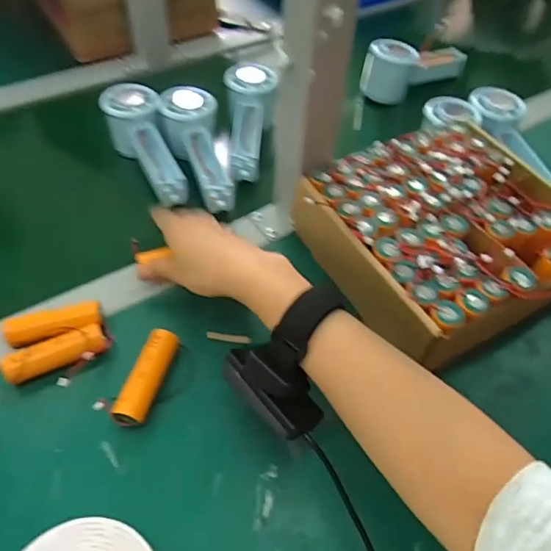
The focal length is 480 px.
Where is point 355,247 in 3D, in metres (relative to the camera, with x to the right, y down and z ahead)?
(0.063, -0.021, 0.374)

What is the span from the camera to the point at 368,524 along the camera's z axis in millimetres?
314

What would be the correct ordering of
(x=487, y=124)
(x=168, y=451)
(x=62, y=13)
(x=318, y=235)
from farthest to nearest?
(x=62, y=13) → (x=487, y=124) → (x=318, y=235) → (x=168, y=451)

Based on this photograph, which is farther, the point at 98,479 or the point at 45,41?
the point at 45,41

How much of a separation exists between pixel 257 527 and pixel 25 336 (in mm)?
224

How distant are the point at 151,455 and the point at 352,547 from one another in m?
0.147

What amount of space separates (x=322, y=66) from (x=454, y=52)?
1.314 ft

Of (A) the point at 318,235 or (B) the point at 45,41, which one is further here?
(B) the point at 45,41

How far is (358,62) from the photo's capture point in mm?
611

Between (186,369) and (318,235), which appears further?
(318,235)

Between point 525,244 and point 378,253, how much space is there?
131 mm

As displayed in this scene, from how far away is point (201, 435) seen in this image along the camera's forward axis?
0.342 meters

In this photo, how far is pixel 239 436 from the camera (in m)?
0.344

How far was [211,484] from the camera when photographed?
32.5 cm

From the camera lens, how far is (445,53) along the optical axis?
0.652 meters

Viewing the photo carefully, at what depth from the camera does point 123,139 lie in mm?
518

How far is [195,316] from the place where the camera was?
0.408 meters

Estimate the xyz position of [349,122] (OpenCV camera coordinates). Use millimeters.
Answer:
(102, -211, 661)

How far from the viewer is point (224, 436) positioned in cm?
34.2

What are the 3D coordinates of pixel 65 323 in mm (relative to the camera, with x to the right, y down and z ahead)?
(-165, 38, 376)

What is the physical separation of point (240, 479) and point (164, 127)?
36.4 centimetres

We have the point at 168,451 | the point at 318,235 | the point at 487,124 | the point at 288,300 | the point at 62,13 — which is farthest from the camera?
the point at 62,13

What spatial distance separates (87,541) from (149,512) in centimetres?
4.2
